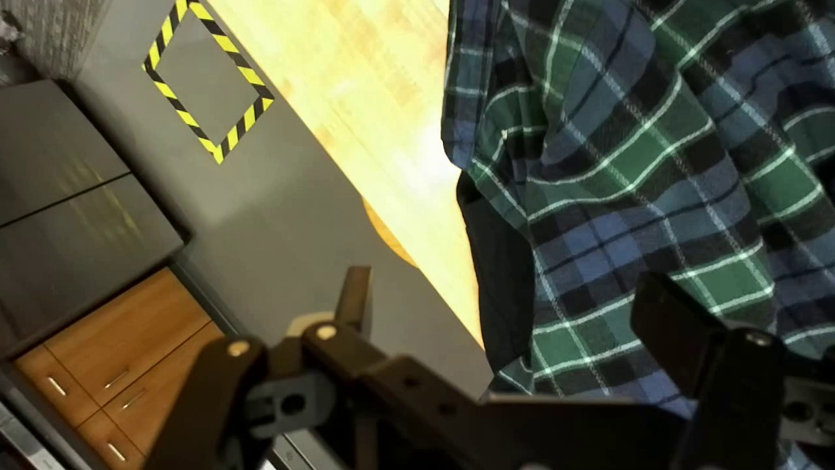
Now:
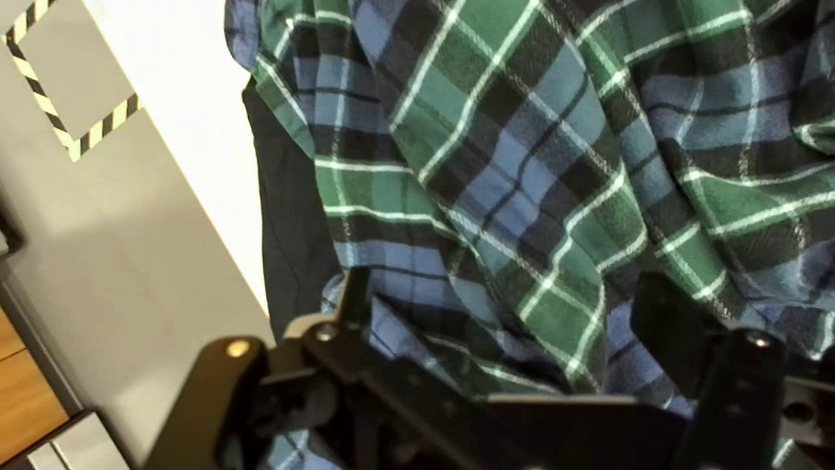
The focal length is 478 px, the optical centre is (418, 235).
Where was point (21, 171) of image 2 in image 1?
[179, 177]
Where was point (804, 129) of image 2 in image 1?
out of view
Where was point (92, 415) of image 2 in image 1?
hidden
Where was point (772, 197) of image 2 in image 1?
out of view
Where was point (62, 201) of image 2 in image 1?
[216, 198]
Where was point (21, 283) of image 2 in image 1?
[197, 268]
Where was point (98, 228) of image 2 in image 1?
[249, 216]
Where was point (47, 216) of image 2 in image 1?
[206, 212]
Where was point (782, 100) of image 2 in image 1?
out of view
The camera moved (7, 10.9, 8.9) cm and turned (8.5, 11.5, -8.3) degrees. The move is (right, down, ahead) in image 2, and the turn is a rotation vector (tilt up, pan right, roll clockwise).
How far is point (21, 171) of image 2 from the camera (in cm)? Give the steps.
In image 1: (179, 177)
Lens distortion: small
Without the rotation = (179, 177) rotated by (-8.5, -11.5, 8.3) degrees = (56, 200)
Shift in x = 56 - 21 = 35 px
Pixels from centre = 56 - 418 = -362 px
Depth = (focal length * move right - pixels from centre * move ahead) / shift = (478 * 7 - (-362) * 8.9) / 35 = (3346 - (-3221.8)) / 35 = 6567.8 / 35 = 187.7 cm
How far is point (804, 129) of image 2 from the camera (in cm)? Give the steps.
In image 1: out of view, so can't triangulate
Depth ≈ 22.1 cm
